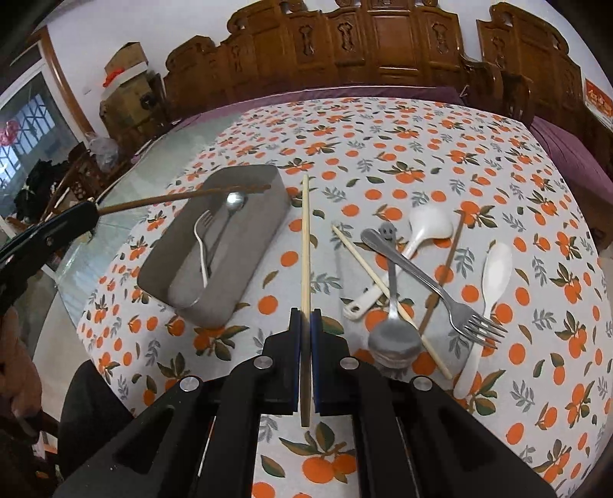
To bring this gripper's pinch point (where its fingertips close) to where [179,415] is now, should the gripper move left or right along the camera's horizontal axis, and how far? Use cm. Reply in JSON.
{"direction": "left", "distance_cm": 3.8}

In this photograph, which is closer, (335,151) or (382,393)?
(382,393)

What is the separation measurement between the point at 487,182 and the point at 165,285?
1.569ft

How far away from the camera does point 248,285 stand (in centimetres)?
25.4

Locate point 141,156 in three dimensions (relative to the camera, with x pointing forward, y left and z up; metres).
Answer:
(1.214, 1.117, 0.699)

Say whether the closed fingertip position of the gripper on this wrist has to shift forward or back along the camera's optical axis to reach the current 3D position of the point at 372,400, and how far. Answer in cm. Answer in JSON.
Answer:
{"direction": "back", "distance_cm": 6.9}

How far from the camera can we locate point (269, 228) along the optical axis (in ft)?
0.91

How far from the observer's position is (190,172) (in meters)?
0.48

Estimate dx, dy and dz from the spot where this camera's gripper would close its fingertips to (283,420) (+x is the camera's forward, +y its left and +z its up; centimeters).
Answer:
(3.5, 1.9, -9.9)

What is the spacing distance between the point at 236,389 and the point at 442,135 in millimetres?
486

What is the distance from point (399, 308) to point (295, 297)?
9.9 centimetres

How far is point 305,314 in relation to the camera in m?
0.12

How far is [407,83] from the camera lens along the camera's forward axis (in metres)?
0.85

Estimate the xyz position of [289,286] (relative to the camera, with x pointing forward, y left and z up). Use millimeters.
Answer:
(241, 16, -29)

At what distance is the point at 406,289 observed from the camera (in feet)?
0.68

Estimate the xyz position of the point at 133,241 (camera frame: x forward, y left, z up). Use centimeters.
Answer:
(38.4, 34.8, 3.5)

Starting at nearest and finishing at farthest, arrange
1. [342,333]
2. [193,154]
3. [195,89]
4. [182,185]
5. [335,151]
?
[342,333]
[335,151]
[182,185]
[193,154]
[195,89]

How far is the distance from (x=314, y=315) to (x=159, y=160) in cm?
81.5

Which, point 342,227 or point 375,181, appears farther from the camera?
point 375,181

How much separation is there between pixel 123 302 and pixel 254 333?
252 millimetres

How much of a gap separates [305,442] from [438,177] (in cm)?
35.2

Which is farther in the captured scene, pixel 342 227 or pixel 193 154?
pixel 193 154

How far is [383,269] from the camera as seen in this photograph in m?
0.23

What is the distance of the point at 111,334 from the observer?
0.26 metres

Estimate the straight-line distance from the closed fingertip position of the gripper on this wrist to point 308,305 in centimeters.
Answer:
1.1

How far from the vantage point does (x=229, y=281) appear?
0.23m

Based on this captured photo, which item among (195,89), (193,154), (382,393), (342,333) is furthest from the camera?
(195,89)
